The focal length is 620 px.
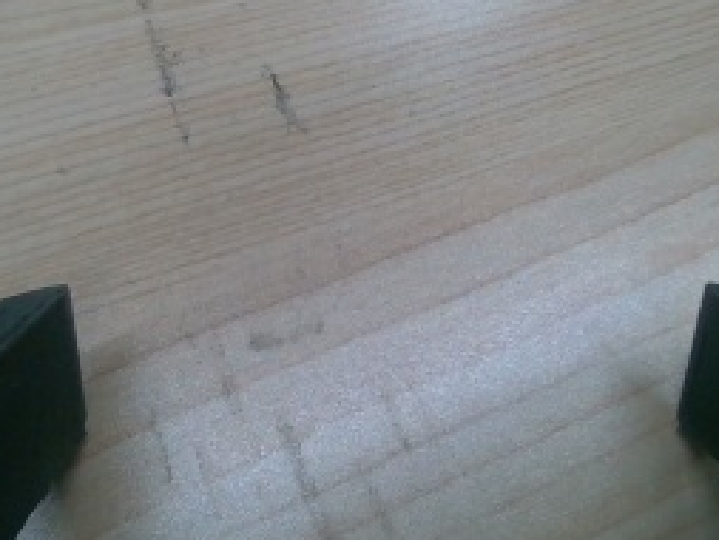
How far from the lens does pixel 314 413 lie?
9.7cm

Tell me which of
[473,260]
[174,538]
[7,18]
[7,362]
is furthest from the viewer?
[7,18]

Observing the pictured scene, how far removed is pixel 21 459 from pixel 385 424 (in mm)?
52

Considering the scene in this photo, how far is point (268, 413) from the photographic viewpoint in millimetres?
96

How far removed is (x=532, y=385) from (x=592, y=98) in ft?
0.21

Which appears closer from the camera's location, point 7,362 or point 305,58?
point 7,362

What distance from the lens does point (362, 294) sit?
0.350 ft

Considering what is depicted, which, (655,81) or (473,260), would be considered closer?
(473,260)

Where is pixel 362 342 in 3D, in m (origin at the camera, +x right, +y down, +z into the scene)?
(0.000, 0.012, 0.103)

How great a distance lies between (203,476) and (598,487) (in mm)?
59

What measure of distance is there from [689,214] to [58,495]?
11.8 cm

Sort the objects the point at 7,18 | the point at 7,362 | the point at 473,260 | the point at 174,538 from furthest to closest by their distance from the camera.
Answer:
the point at 7,18 → the point at 473,260 → the point at 174,538 → the point at 7,362

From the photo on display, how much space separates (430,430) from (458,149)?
55 millimetres

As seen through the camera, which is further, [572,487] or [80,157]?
[80,157]

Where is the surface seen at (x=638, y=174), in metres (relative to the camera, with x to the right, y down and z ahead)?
(0.053, -0.018, 0.121)

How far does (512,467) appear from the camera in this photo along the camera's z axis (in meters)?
0.10

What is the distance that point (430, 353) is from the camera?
0.337ft

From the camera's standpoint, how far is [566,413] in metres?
0.10

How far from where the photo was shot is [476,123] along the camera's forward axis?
0.409 feet

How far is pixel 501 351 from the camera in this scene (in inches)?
4.08

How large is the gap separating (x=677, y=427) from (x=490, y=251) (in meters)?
0.04

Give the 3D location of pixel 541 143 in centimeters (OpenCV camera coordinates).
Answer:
(3.5, -2.5, 12.3)

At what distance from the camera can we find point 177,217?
0.11 meters
